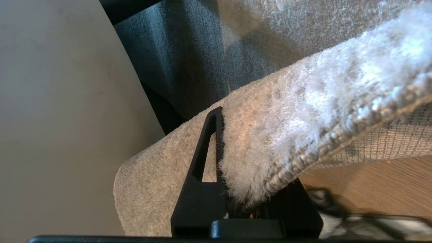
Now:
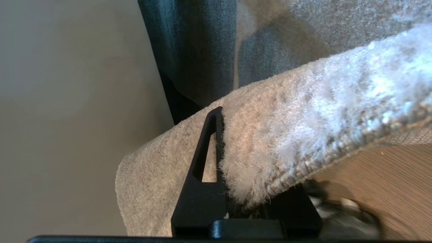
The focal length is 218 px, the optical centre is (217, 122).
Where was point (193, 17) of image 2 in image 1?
[183, 44]
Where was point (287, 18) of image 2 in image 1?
[269, 35]
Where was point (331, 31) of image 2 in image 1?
[313, 44]
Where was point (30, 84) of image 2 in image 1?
[18, 126]
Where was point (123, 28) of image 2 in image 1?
[107, 63]
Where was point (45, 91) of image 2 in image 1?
[34, 131]
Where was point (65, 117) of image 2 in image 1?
[56, 154]
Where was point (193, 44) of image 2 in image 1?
[187, 68]
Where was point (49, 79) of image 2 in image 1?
[37, 119]
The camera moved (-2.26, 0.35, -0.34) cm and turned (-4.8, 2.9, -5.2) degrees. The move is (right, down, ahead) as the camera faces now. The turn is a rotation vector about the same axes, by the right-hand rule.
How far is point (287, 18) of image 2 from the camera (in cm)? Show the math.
In image 1: (269, 35)
Lens distortion: small
With the camera's turn undone = (269, 35) rotated by (4.8, -2.9, 5.2) degrees = (268, 19)
Parallax in x = 268 − 287 = -19 px
Pixels from centre = 268 − 217 = 51 px
Depth = (focal length × move right − pixels from centre × move ahead) ÷ parallax = (218 × (-2.26) − 51 × (-0.34)) ÷ (-19) = (-492.68 − (-17.34)) ÷ (-19) = -475.34 ÷ (-19) = 25.0 cm
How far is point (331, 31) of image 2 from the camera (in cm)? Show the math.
In image 1: (313, 44)
Lens distortion: small
With the camera's turn undone = (313, 44) rotated by (4.8, -2.9, 5.2) degrees = (310, 33)
Parallax in x = 310 − 331 = -21 px
Pixels from centre = 310 − 217 = 93 px
Depth = (focal length × move right − pixels from centre × move ahead) ÷ parallax = (218 × (-2.26) − 93 × (-0.34)) ÷ (-21) = (-492.68 − (-31.62)) ÷ (-21) = -461.06 ÷ (-21) = 22.0 cm
